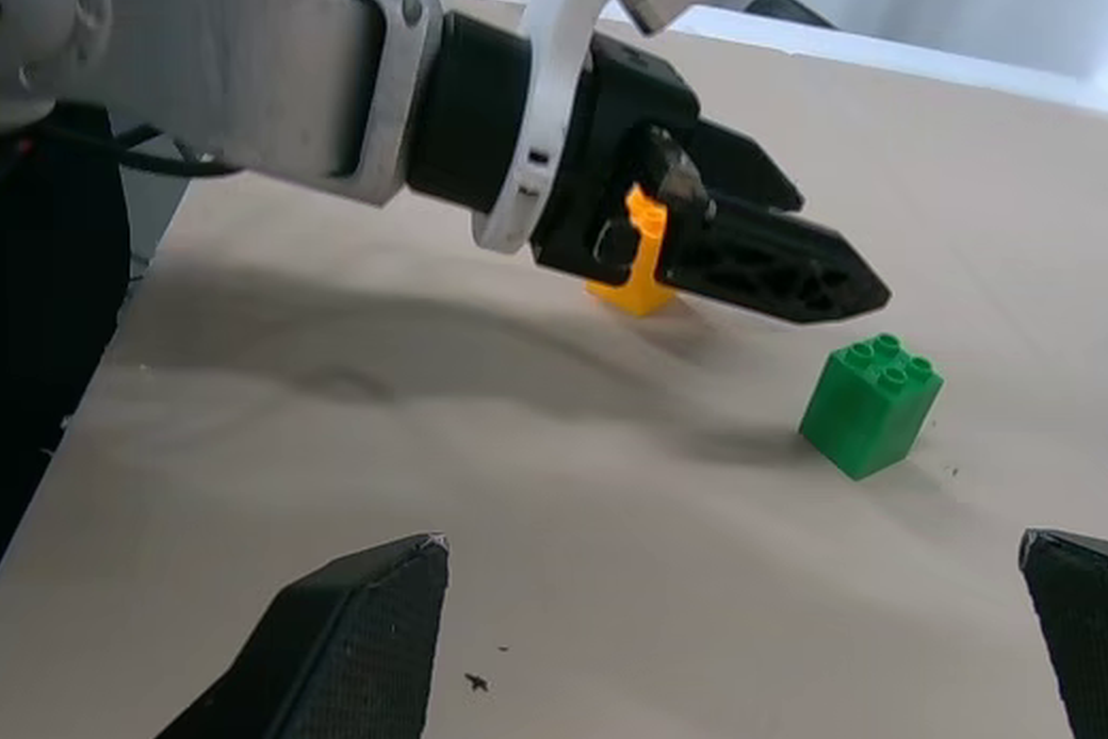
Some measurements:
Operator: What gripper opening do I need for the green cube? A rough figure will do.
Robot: 40 mm
